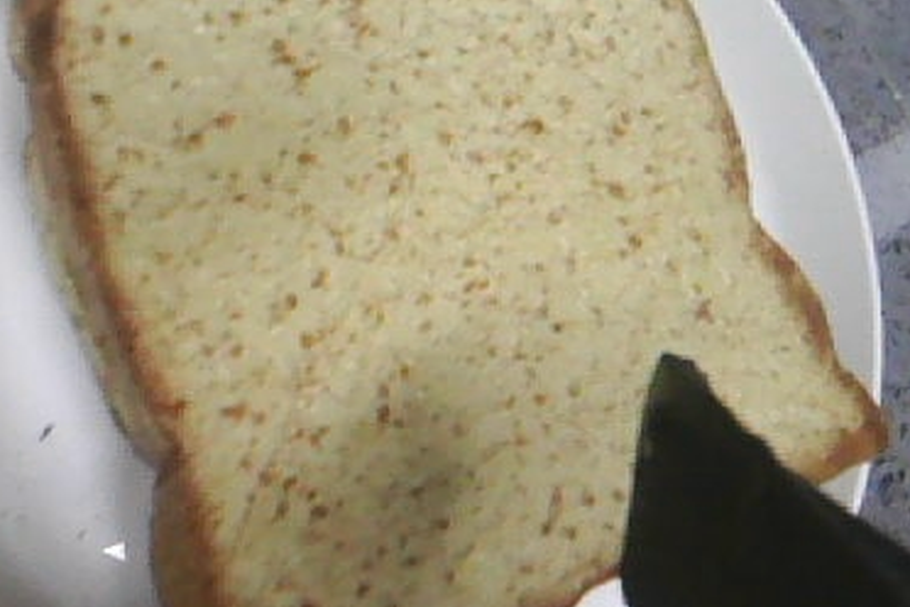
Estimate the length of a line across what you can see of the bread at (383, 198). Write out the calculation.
Real size ≈ 11.0 cm
Edge pixels: (89, 335), (706, 49)
Size in the image = √((706 − 89)² + (335 − 49)²) = 680 px
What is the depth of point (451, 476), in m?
0.166
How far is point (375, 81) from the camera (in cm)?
17.8
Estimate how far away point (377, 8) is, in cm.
18.2
